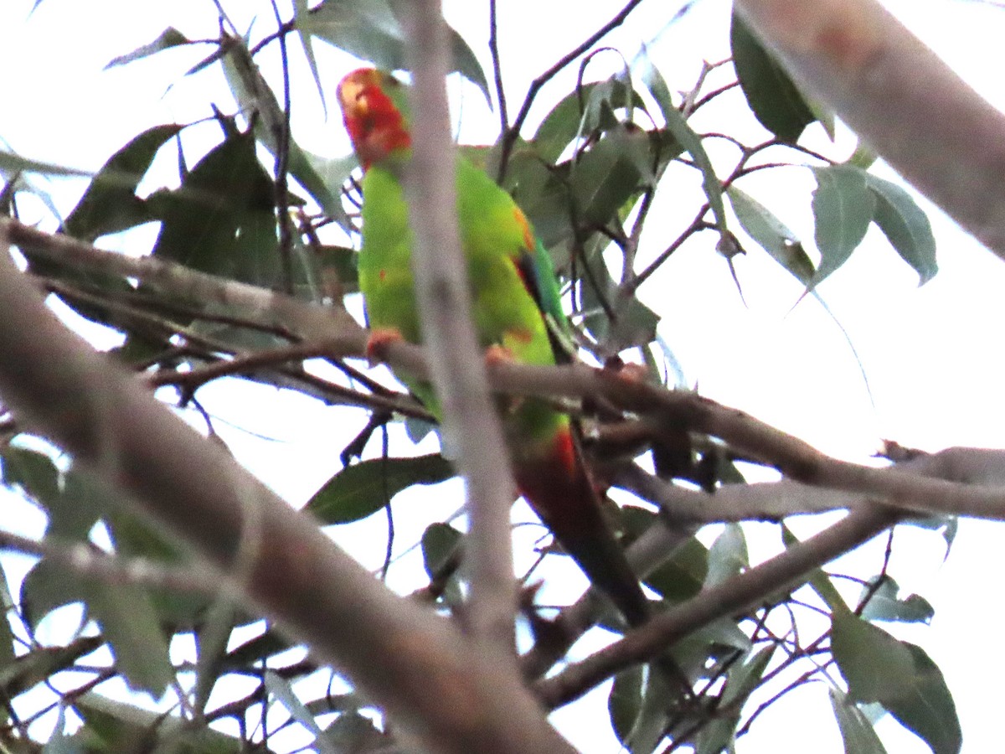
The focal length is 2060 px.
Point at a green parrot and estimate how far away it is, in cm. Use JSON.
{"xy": [496, 322], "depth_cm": 76.3}
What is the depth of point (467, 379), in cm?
42.3
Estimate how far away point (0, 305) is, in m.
0.456
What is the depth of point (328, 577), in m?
0.450
